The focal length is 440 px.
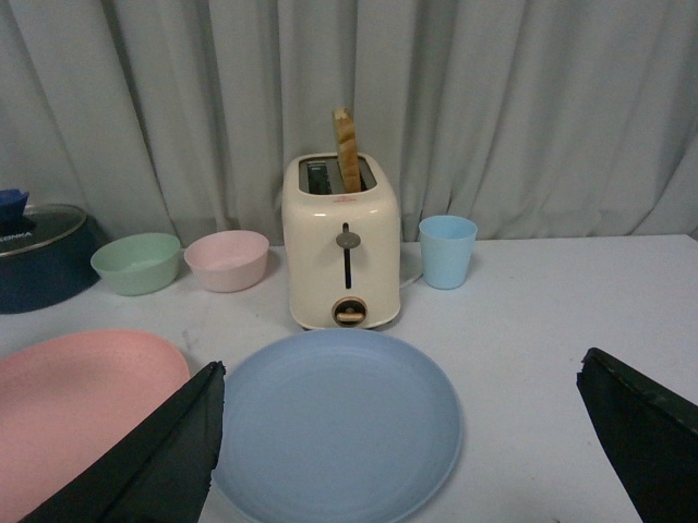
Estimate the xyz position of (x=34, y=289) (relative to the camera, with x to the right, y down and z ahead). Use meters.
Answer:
(-0.422, 0.030, 0.575)

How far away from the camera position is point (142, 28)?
21.32 inches

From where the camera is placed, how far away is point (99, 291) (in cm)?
62.8

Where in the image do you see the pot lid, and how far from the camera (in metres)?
(38, 223), 0.611 metres

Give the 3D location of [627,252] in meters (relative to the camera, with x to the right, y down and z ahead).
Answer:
(0.446, -0.023, 0.690)

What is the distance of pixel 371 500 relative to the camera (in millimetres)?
341

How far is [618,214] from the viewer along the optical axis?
27.50 inches

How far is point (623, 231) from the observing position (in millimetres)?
721

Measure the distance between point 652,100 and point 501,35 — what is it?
0.244 metres

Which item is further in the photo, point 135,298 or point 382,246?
point 135,298

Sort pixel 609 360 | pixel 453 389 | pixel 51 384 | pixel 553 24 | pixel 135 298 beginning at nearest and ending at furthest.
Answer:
pixel 609 360 < pixel 453 389 < pixel 51 384 < pixel 553 24 < pixel 135 298

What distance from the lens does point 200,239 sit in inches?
25.81

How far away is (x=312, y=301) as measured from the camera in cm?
49.5

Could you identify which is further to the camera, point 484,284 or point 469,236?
point 484,284

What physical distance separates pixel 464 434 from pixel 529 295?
0.264 metres

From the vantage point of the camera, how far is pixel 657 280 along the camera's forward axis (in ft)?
2.019

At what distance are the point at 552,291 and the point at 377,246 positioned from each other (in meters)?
0.290

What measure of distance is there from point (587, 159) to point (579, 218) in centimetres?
10.4
